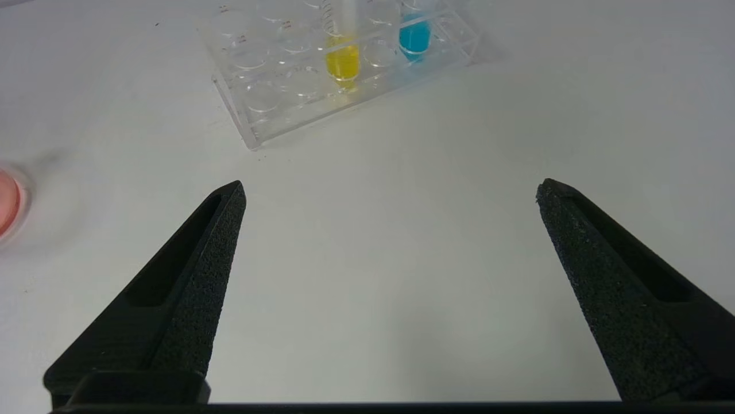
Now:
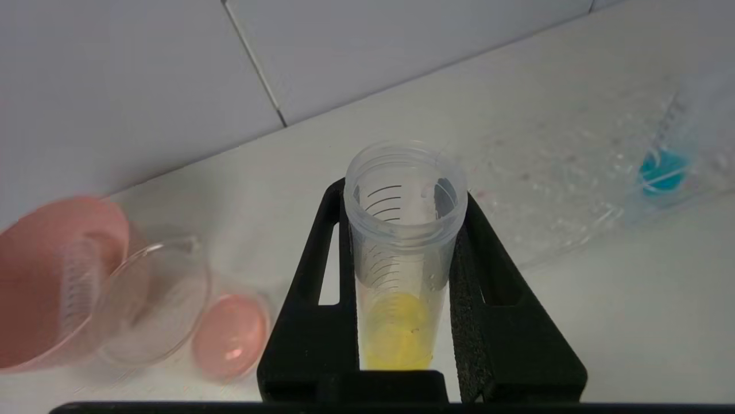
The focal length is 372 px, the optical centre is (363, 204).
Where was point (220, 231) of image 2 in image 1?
out of view
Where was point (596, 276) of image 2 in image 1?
[368, 134]
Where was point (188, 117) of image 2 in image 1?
out of view
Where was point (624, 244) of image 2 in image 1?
[394, 109]
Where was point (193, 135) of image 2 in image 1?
out of view
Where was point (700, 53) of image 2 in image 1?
out of view
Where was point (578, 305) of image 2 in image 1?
[351, 158]
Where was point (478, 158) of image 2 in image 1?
[275, 37]
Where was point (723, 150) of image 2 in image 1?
[475, 38]
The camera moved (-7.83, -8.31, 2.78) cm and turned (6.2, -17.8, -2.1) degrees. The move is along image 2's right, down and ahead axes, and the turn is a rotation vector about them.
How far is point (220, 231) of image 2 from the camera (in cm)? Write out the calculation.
Same point in image 1: out of view, so can't triangulate
Depth by eye ≈ 38.3 cm
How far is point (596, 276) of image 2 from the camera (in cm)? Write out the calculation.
Same point in image 1: (368, 134)
Lens distortion: small
Without the rotation = (368, 134) rotated by (-6.2, 17.8, 2.1) degrees = (489, 175)
Parallax in x = 489 - 596 = -107 px
Pixels from centre = 489 - 363 = 126 px
Depth = (focal length * move right - pixels from centre * move ahead) / parallax = (372 * (-7.83) - 126 * 2.78) / (-107) = (-2912.76 - 350.28) / (-107) = -3263.04 / (-107) = 30.5 cm
